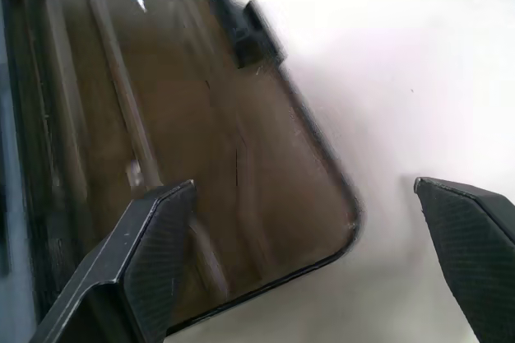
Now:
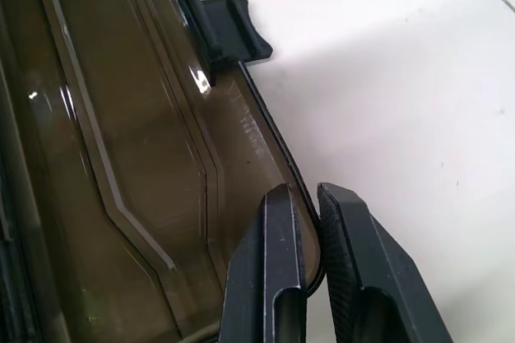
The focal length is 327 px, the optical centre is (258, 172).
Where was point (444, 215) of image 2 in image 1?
[400, 126]
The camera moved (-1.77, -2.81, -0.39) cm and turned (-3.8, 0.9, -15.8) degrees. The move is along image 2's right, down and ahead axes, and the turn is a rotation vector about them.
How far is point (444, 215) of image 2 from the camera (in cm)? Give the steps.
Same point in image 1: (400, 126)
Lens distortion: small
Without the rotation = (400, 126) rotated by (3.8, -0.9, 15.8) degrees = (405, 144)
Parallax in y = 144 - 215 = -71 px
Pixels from centre = 144 - 172 = -28 px
Depth = (focal length · move down - pixels from centre · move ahead) / parallax = (327 · (-2.81) - (-28) · (-0.39)) / (-71) = (-918.87 - 10.92) / (-71) = -929.79 / (-71) = 13.1 cm
